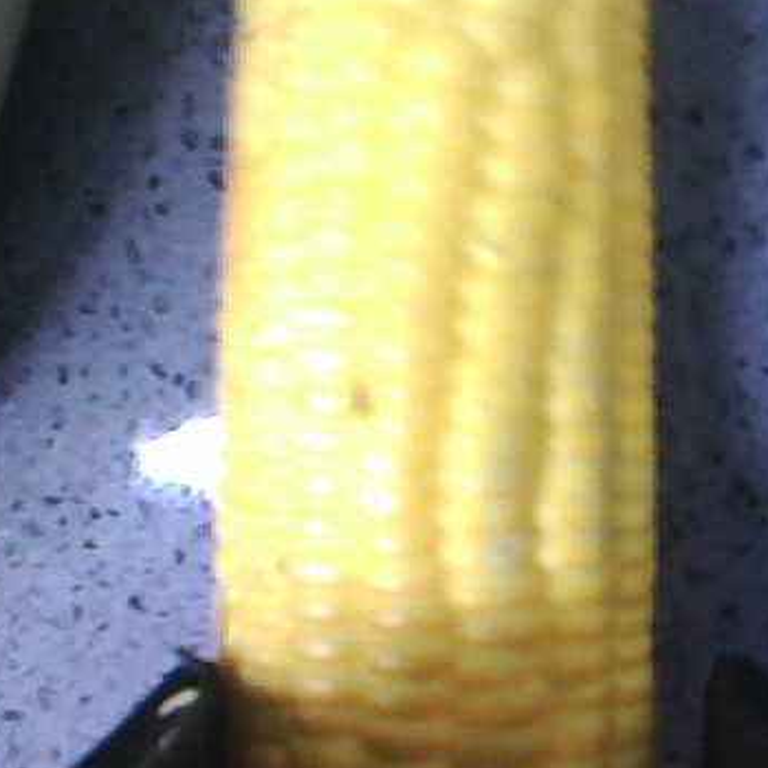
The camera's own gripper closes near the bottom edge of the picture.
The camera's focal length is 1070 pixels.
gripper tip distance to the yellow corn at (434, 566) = 33 millimeters
